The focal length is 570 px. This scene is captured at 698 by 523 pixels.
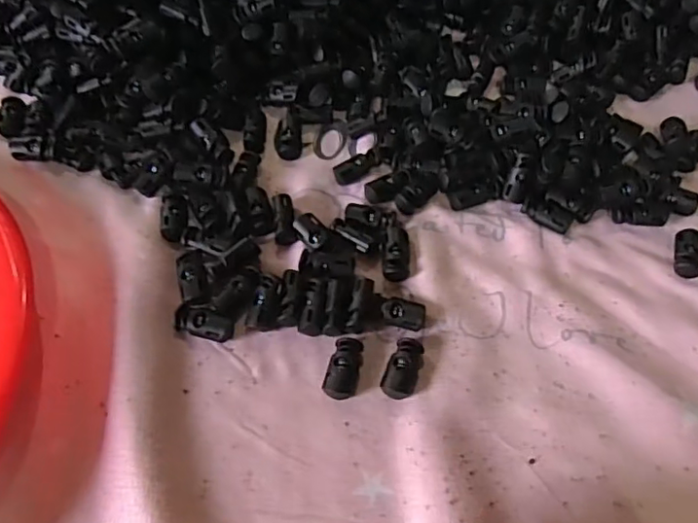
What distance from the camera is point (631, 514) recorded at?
0.764 feet

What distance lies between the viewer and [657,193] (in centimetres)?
30.7

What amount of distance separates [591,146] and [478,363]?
14.2 cm

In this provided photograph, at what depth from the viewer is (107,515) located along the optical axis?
238 millimetres

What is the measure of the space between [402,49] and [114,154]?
186 millimetres

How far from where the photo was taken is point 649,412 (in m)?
0.25

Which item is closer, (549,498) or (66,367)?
(549,498)

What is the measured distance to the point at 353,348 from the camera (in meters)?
0.27

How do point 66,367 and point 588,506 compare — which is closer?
point 588,506

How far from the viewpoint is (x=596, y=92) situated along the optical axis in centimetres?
34.9

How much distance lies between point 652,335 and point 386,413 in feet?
0.44

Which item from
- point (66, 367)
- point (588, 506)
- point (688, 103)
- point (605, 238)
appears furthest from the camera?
point (688, 103)

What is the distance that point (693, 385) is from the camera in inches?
10.19

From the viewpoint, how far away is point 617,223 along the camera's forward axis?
0.30 meters

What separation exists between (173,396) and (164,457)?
1.09 inches

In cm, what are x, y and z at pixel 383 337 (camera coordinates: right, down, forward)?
(1.7, 3.7, 27.8)

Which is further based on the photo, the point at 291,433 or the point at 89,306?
the point at 89,306

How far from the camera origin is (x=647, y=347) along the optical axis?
27.0 cm

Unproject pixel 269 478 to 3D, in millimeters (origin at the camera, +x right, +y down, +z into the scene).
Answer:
(-34, 93, 245)

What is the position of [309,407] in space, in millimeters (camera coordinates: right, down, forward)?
(-18, 66, 261)

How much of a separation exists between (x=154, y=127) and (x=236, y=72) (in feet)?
0.20

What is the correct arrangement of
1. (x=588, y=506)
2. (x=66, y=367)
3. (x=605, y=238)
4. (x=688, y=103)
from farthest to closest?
(x=688, y=103), (x=605, y=238), (x=66, y=367), (x=588, y=506)

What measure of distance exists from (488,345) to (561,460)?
60 mm
